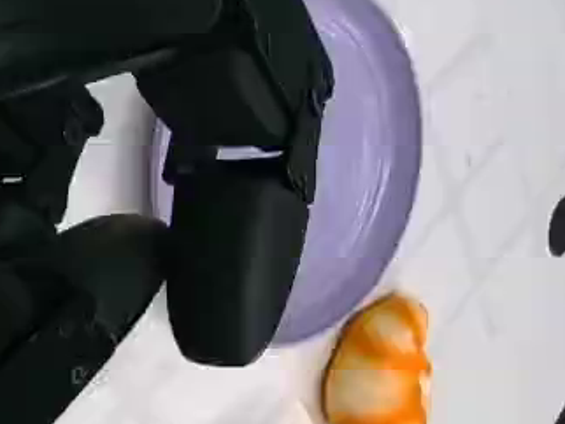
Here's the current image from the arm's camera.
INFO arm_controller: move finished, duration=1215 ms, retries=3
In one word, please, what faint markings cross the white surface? Lines
If you stretched a string from pixel 432,321 straight to pixel 371,84, how long would it be (millimetres)? 199mm
I need the actual distance from the plate located at 378,151 to pixel 425,83, not the on-screen one. Use millimetres. 70mm
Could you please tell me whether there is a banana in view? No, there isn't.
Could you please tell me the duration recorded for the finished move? 1215 ms
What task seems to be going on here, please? A black robotic gripper seems to be working over a purple plate, perhaps to move it or place something on it.
